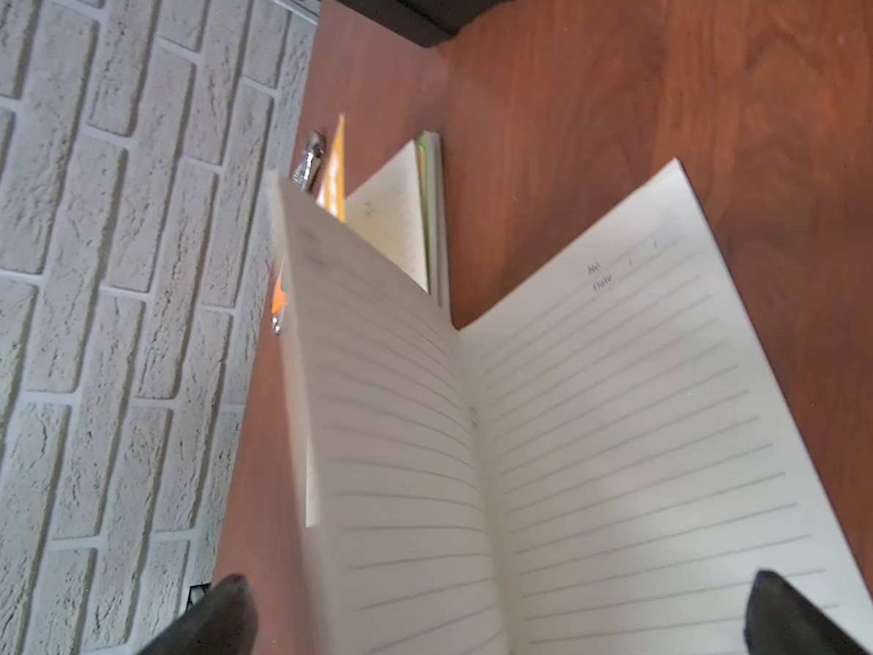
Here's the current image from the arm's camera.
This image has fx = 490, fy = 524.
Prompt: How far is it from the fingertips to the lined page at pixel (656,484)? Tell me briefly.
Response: 94 mm in a straight line.

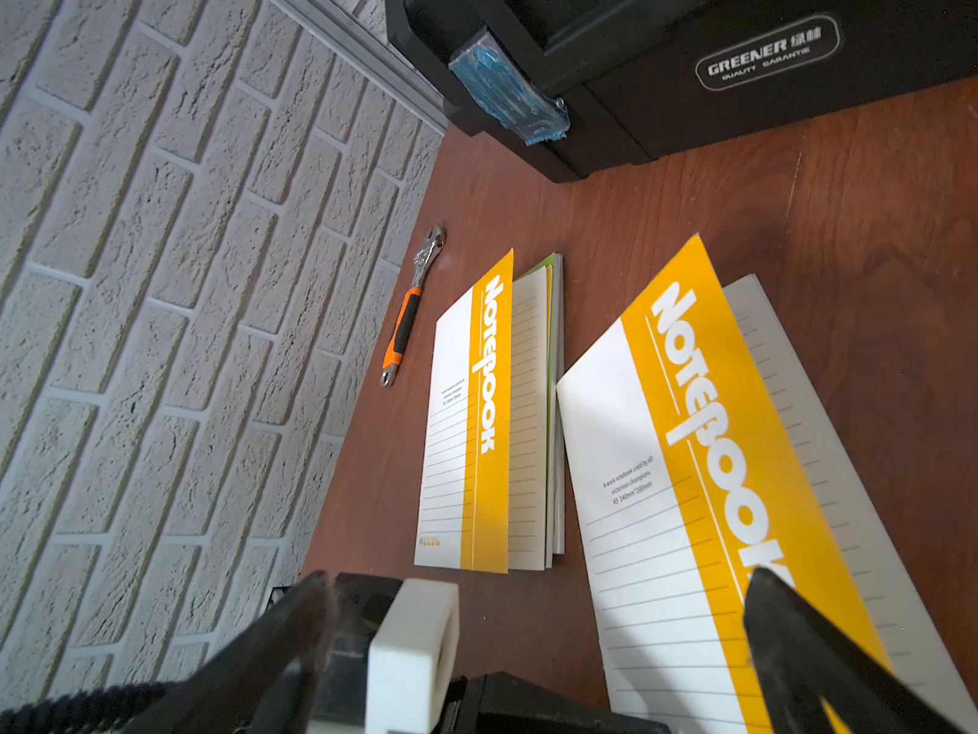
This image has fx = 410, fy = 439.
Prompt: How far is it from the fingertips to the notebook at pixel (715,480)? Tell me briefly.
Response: 123 mm in a straight line.

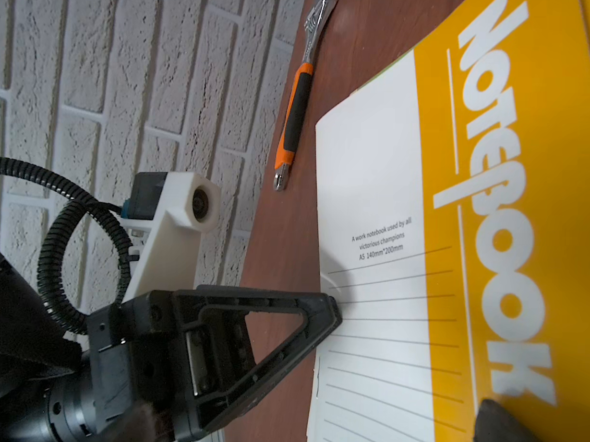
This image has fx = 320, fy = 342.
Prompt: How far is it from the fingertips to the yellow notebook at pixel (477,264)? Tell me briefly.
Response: 75 mm in a straight line.

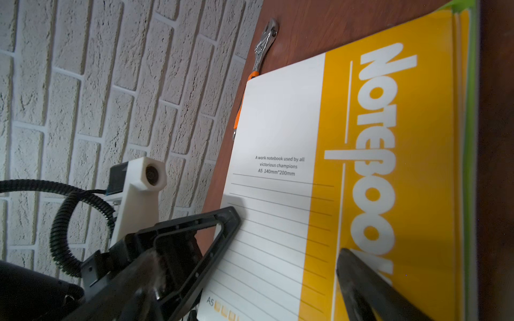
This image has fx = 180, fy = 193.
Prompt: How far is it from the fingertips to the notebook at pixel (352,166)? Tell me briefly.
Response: 85 mm in a straight line.

